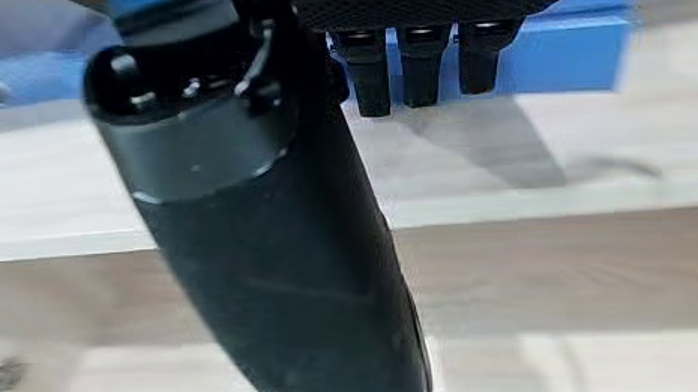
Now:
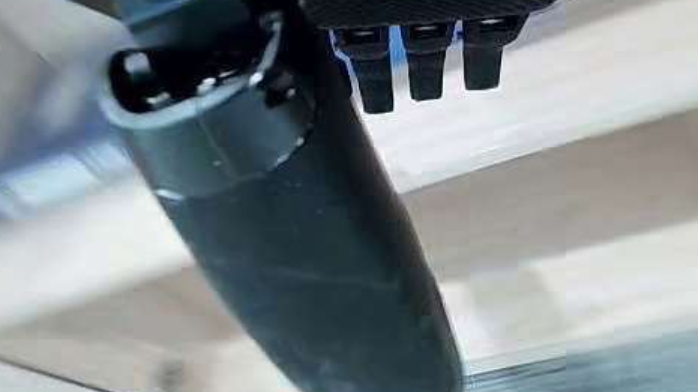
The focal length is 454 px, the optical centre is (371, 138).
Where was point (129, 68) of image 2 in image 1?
on the gripper
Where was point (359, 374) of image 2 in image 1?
on the gripper
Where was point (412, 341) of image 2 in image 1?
on the gripper
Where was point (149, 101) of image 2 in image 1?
on the gripper
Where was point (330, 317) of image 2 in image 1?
on the gripper
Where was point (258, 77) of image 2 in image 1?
moved
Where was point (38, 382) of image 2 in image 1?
out of view
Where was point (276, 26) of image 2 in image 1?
on the gripper
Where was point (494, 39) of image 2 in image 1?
on the gripper
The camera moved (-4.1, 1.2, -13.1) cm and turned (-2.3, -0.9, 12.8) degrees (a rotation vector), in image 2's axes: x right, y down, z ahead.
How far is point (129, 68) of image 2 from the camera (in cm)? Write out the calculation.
In image 1: it moves with the camera, so can't triangulate
Estimated depth ≈ 5.7 cm
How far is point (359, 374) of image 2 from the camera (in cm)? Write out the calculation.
In image 1: it moves with the camera, so can't triangulate
Estimated depth ≈ 8.4 cm
